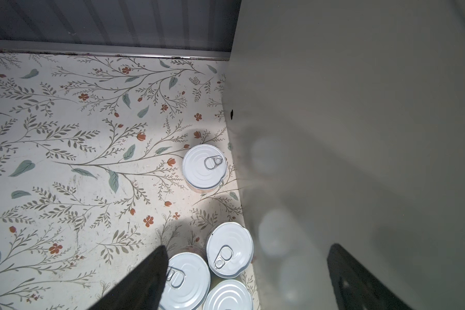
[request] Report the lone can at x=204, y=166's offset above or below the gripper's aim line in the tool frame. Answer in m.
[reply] It's 0.063 meters down in the gripper's frame.
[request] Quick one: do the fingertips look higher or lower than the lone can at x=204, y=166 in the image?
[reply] In the image, the fingertips appear lower than the lone can at x=204, y=166.
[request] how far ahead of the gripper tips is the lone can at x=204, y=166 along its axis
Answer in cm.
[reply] Roughly 20.0 centimeters.
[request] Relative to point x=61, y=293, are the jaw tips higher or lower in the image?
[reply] The jaw tips are higher in the image.
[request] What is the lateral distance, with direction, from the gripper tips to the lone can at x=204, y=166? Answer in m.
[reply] Roughly 0.072 meters left.
